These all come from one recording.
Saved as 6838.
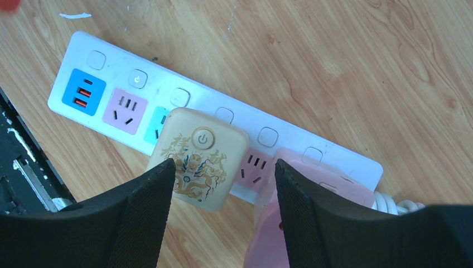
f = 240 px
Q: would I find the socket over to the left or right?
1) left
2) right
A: 1
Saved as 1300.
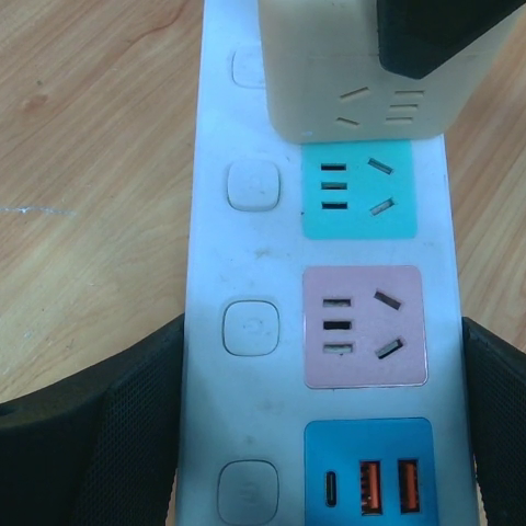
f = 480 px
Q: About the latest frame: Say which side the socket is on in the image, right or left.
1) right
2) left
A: 1
